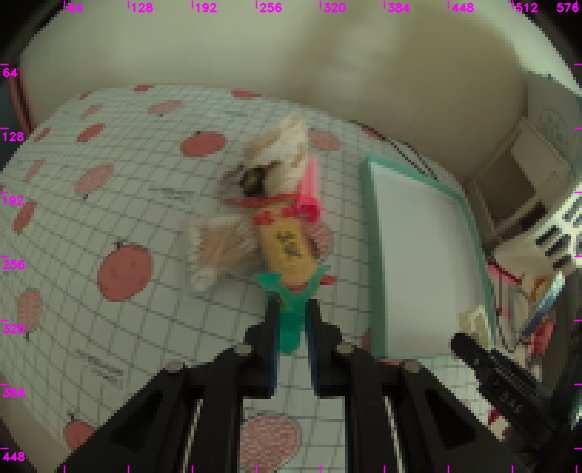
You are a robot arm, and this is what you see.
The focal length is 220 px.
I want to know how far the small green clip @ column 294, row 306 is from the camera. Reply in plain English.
The camera is separated from the small green clip @ column 294, row 306 by 12.4 centimetres.

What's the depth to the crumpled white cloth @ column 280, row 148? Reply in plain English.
Looking through the camera, the crumpled white cloth @ column 280, row 148 is about 18.3 centimetres away.

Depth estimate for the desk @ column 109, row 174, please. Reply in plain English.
The camera is separated from the desk @ column 109, row 174 by 23.3 centimetres.

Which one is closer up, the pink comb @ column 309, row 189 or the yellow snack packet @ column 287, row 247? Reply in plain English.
In this photo, of the pink comb @ column 309, row 189 and the yellow snack packet @ column 287, row 247, the one closer to the camera is the yellow snack packet.

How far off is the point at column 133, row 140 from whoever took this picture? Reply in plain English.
The depth of the point at column 133, row 140 is 27.2 centimetres.

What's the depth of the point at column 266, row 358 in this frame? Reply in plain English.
Seen from the camera, the point at column 266, row 358 lies at a depth of 7.3 centimetres.

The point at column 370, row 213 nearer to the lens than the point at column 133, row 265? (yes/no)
no

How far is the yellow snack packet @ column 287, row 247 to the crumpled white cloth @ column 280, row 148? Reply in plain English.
The distance separating the yellow snack packet @ column 287, row 247 and the crumpled white cloth @ column 280, row 148 is roughly 8.7 centimetres.

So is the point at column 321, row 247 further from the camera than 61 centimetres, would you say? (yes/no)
no

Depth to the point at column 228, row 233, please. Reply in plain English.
Looking through the camera, the point at column 228, row 233 is about 20.0 centimetres away.

